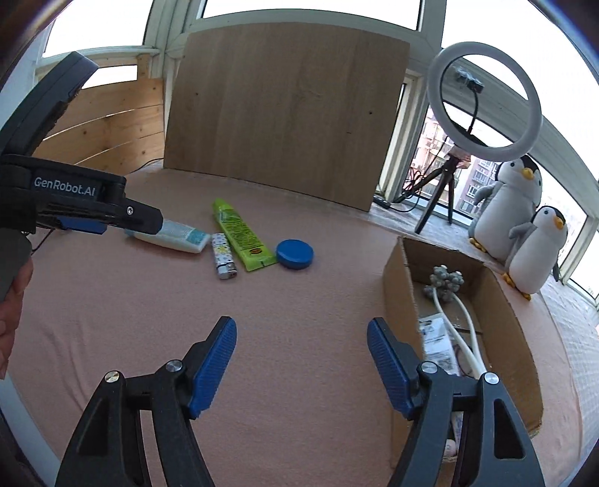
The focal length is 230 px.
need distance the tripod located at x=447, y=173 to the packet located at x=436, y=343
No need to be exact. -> Approx. 0.40 m.
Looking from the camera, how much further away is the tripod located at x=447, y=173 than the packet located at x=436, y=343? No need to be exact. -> Approx. 0.22 m.
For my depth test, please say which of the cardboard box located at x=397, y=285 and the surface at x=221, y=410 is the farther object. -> The cardboard box located at x=397, y=285.
